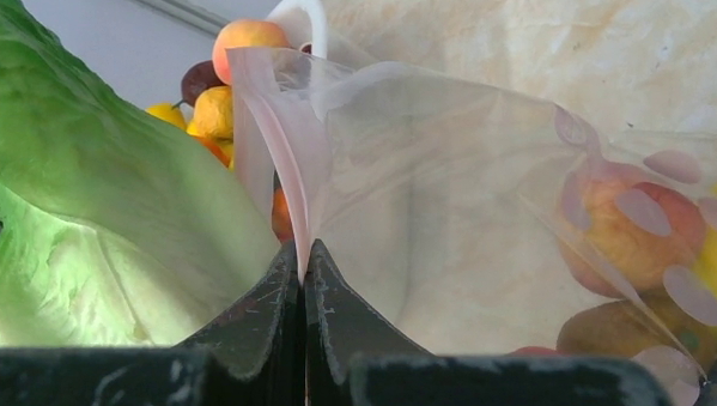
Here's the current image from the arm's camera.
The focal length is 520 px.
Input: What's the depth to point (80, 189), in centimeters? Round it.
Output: 13cm
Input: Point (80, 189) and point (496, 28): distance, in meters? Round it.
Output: 0.44m
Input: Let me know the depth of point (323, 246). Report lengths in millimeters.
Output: 139mm
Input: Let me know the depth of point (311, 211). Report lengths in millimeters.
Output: 141mm
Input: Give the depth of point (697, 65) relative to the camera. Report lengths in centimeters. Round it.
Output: 35cm
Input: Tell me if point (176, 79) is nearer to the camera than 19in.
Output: no
